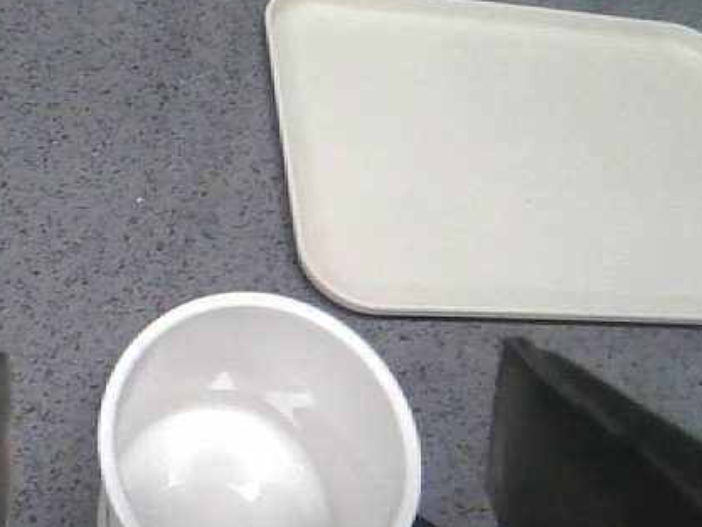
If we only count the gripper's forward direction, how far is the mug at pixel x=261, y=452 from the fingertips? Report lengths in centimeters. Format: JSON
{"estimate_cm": 17.3}
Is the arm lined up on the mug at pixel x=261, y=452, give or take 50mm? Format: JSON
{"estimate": false}
